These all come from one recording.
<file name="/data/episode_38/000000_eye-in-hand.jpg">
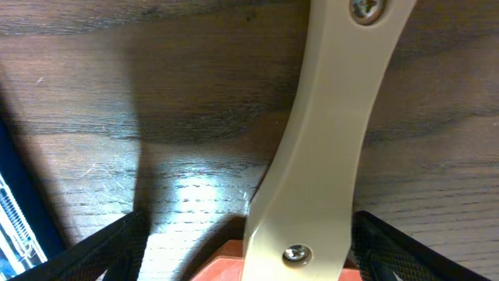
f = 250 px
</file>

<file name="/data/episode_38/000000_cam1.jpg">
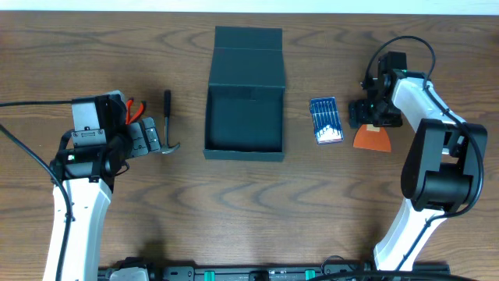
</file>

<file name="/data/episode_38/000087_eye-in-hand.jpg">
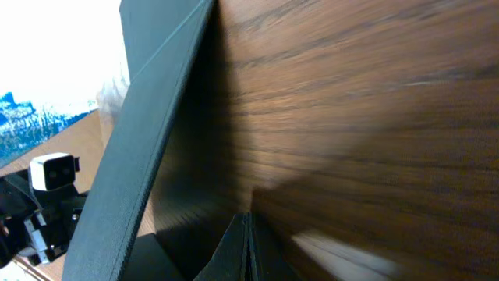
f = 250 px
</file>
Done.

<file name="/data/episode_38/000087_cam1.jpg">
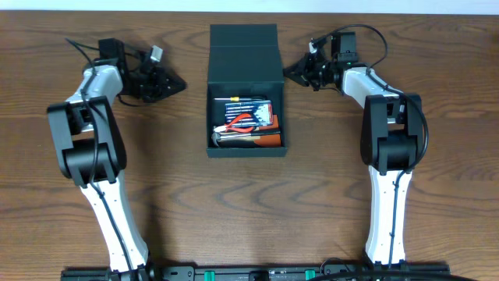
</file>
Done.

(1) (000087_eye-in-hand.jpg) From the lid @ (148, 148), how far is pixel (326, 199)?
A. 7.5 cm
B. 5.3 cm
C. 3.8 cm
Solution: A. 7.5 cm
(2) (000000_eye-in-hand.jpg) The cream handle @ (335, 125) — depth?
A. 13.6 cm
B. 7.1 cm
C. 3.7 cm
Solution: B. 7.1 cm
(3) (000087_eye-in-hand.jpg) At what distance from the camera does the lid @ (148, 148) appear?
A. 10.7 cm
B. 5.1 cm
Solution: A. 10.7 cm
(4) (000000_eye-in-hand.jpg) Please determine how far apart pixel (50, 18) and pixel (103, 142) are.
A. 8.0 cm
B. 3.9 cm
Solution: B. 3.9 cm
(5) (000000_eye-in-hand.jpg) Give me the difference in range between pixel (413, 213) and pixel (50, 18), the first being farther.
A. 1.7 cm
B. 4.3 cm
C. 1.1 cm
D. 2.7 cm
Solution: D. 2.7 cm
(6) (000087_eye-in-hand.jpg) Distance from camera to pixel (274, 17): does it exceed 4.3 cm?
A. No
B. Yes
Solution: B. Yes
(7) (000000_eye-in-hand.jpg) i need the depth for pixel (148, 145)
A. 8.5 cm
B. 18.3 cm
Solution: A. 8.5 cm
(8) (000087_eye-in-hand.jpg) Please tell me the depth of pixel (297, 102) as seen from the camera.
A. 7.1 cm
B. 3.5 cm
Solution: A. 7.1 cm
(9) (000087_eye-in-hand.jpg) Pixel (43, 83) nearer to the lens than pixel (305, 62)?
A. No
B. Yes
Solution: A. No
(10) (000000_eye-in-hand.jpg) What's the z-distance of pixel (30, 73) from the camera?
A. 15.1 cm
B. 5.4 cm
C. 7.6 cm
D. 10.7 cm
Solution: C. 7.6 cm
